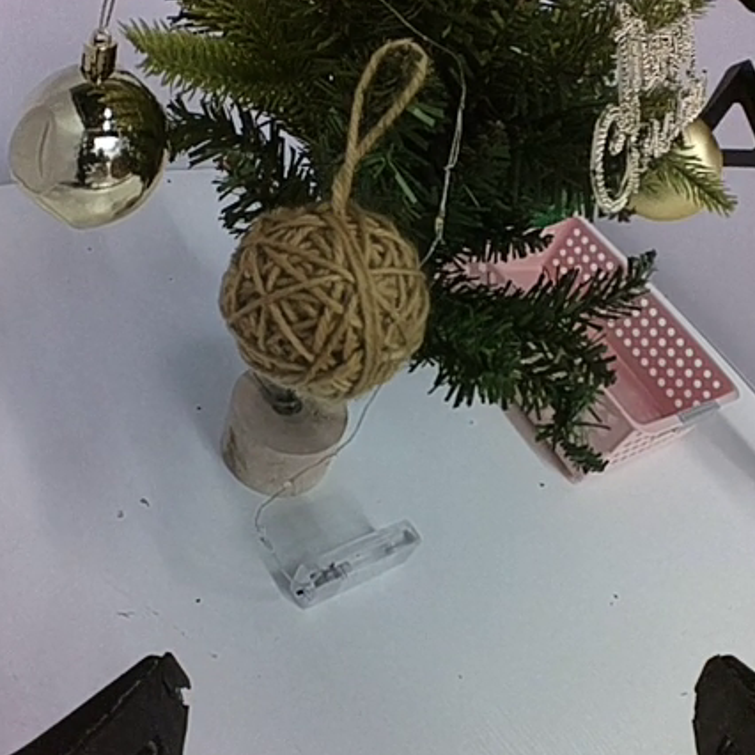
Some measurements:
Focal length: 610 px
Swiping on a touchscreen showing this image from the twine ball at column 325, row 291 straight over to the shiny silver ball at column 89, row 140, would the swipe go left or right?
Answer:
Left
From the camera's view, which of right or left makes the statement 'the twine ball at column 325, row 291 lies to the ___ of the shiny silver ball at column 89, row 140' true?
Answer:
Right
